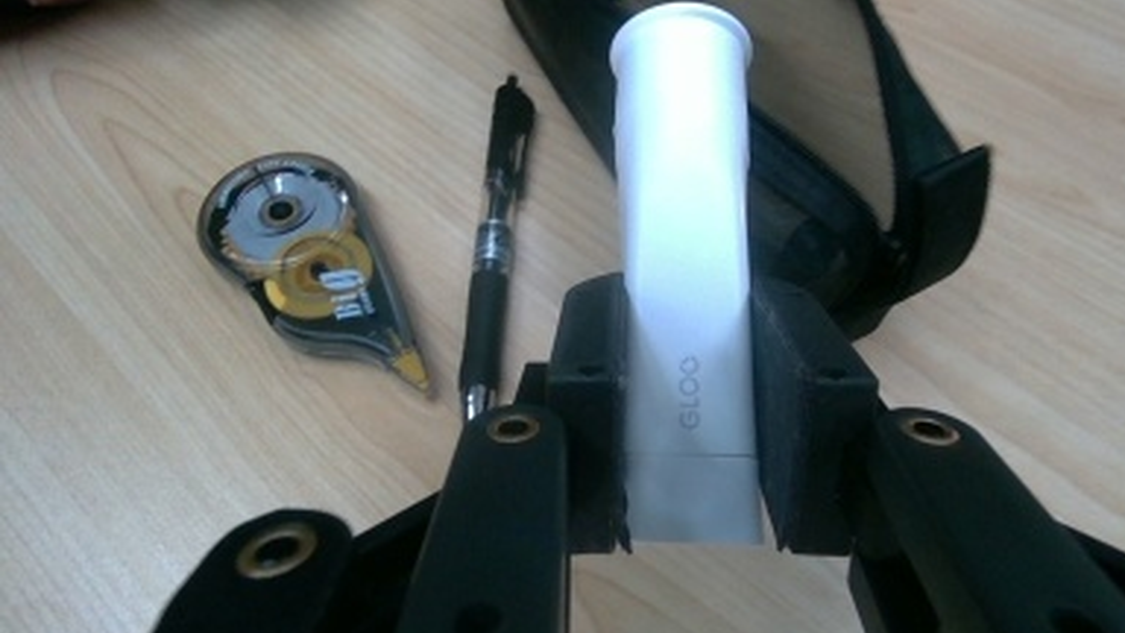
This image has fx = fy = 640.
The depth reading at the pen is 19.9 cm.
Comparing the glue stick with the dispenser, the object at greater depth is the dispenser.
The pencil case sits 15.5 cm from the camera.
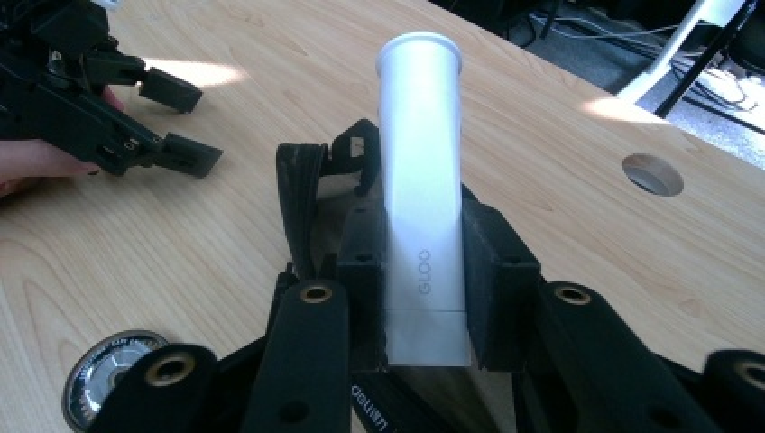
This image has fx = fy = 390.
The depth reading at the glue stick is 11.0 cm.
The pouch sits 19.1 cm from the camera.
